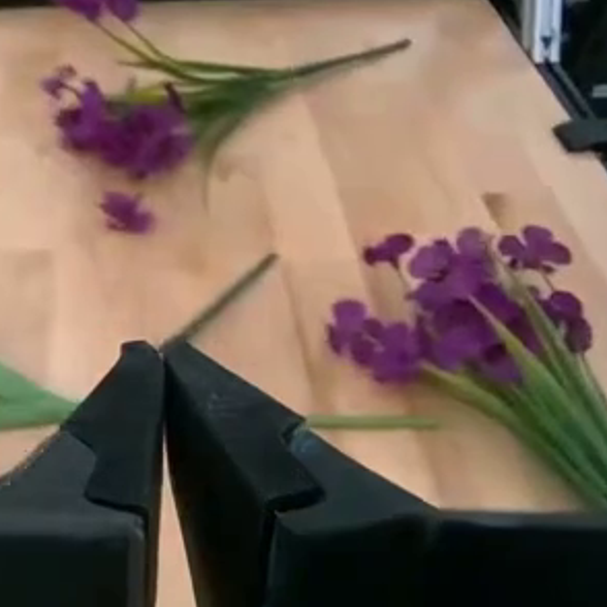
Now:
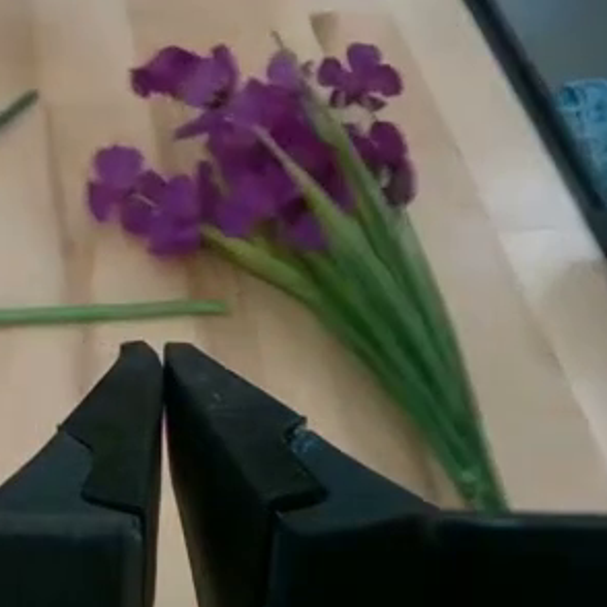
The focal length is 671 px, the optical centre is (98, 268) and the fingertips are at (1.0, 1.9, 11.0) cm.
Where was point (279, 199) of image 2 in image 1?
[483, 344]
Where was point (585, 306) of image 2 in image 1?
out of view
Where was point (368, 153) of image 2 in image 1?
[551, 311]
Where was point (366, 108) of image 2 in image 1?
[540, 272]
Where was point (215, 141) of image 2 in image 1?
[430, 300]
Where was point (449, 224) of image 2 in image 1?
out of view
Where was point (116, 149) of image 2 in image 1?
[348, 302]
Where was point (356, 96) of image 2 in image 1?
[532, 263]
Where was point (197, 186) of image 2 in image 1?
[416, 332]
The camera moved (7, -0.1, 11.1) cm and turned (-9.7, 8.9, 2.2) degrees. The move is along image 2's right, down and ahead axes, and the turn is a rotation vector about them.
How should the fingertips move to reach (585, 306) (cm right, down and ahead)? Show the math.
In image 1: out of view, so can't triangulate
Depth ≈ 27.2 cm
Right of the camera ≈ 20.0 cm
Down from the camera ≈ 1.6 cm
From the fingertips = (right, down, depth) − fingertips = (20.0, 1.6, 27.2) − (1.0, 1.9, 11.0) = (19.0, -0.3, 16.2) cm
Between the fingers? no
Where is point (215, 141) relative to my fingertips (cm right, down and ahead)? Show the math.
In image 1: (430, 300)
Lens distortion: small
Corrected for the turn = (430, 300) rotated by (9.7, -8.9, -2.2) degrees = (309, 177)
Disparity in x = 309 − 215 = 94 px
Pixels from centre = 309 − 98 = 211 px
Depth = (focal length × move right − pixels from centre × move ahead) ÷ disparity = (671 × 7 − 211 × 11.1) ÷ 94 = (4697 − 2342.1) ÷ 94 = 2354.9 ÷ 94 = 25.1 cm
Right of the camera = (x − centre x) × depth ÷ focal length = (215 − 98) × 25.1 ÷ 671 = 4.4 cm
Down from the camera = (y − centre y) × depth ÷ focal length = (141 − 268) × 25.1 ÷ 671 = -4.8 cm
From the fingertips = (right, down, depth) − fingertips = (4.4, -4.8, 25.1) − (1.0, 1.9, 11.0) = (3.4, -6.7, 14.1) cm
Between the fingers? no
